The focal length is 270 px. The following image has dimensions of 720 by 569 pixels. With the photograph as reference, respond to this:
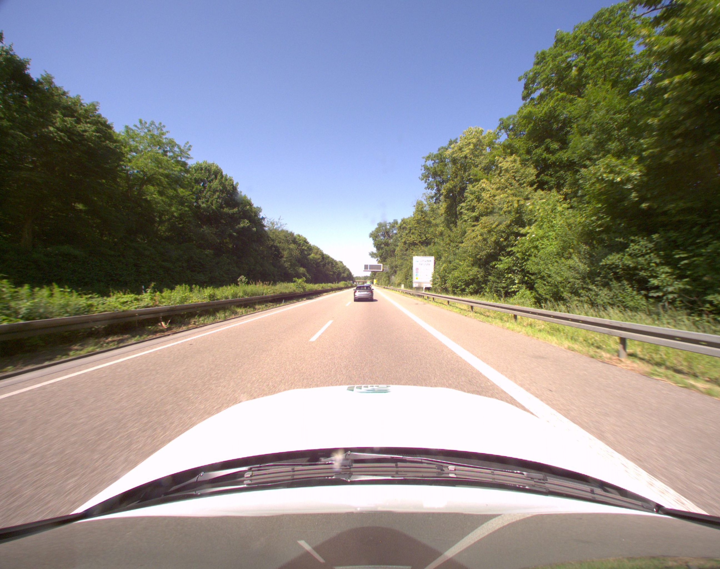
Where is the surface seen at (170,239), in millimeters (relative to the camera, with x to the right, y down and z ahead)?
(-29420, -6451, 40686)

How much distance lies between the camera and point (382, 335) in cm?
778

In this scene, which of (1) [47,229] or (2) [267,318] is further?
(1) [47,229]

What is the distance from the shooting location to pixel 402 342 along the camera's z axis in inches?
272

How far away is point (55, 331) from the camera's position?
5820mm

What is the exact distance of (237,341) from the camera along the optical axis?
724cm

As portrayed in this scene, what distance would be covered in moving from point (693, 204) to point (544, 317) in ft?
13.0

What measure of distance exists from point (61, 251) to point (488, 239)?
31629mm

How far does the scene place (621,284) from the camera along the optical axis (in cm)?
806

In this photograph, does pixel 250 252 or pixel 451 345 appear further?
pixel 250 252

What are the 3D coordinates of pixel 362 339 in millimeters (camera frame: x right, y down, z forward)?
(-56, 1521, 7369)

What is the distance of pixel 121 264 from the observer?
87.4ft

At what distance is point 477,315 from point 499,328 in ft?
11.0

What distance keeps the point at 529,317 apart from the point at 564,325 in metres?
1.45

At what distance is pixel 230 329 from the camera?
30.6 feet

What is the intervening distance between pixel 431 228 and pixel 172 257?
145 ft

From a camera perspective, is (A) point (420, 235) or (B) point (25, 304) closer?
(B) point (25, 304)

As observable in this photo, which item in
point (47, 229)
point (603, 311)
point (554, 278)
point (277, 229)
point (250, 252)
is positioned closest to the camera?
point (603, 311)

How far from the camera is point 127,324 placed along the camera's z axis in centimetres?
801

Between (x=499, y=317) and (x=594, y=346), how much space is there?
4.52m

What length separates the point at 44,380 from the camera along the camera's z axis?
4309 millimetres

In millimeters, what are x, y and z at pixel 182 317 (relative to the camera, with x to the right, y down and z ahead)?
(-6893, 1275, 10151)

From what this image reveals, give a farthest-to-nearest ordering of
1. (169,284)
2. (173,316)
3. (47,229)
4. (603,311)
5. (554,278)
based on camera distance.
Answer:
1. (169,284)
2. (47,229)
3. (554,278)
4. (173,316)
5. (603,311)
